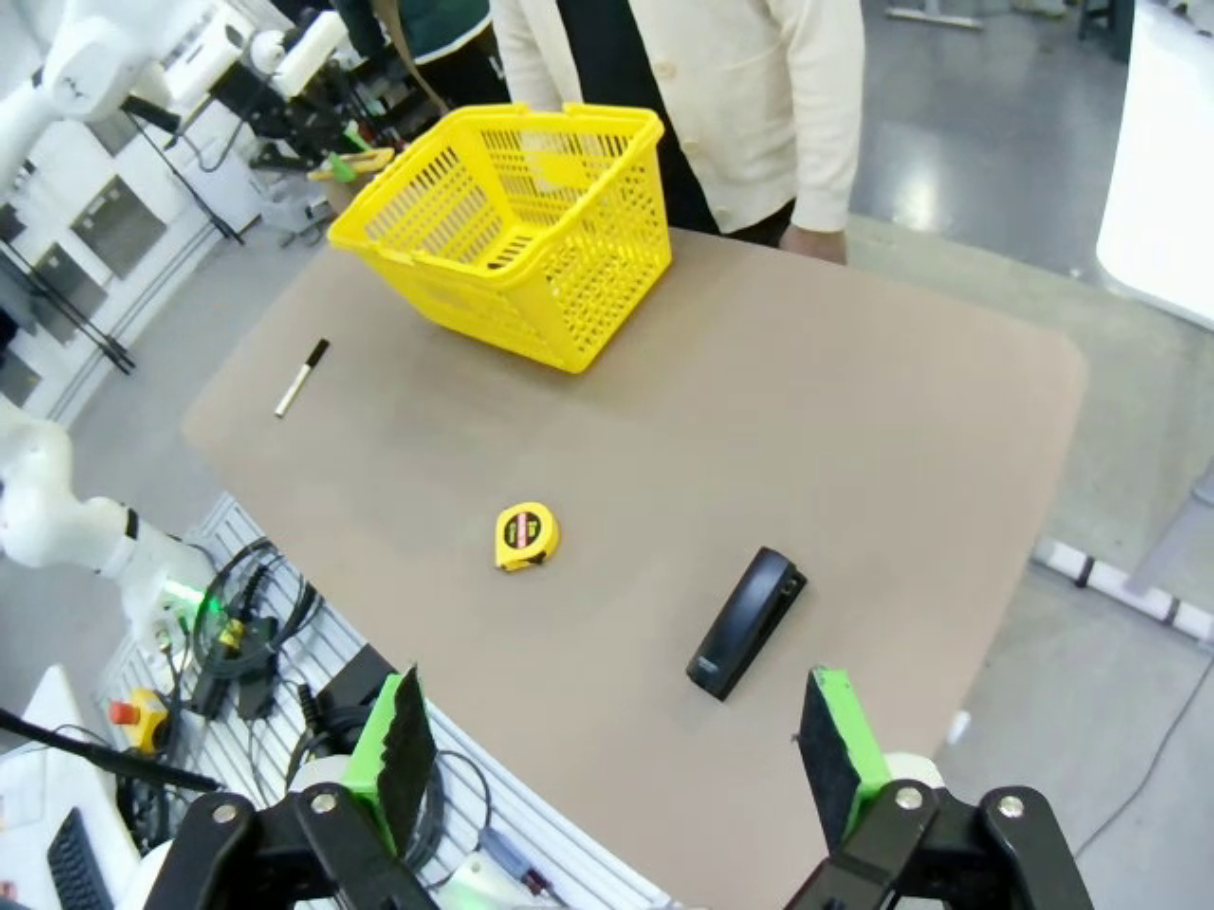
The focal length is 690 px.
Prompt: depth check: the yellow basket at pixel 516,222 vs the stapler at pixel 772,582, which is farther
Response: the yellow basket

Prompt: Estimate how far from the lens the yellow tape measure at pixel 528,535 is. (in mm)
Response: 629 mm

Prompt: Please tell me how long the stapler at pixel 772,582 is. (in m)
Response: 0.112 m

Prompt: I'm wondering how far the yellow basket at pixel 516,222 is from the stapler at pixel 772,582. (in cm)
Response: 64.5 cm

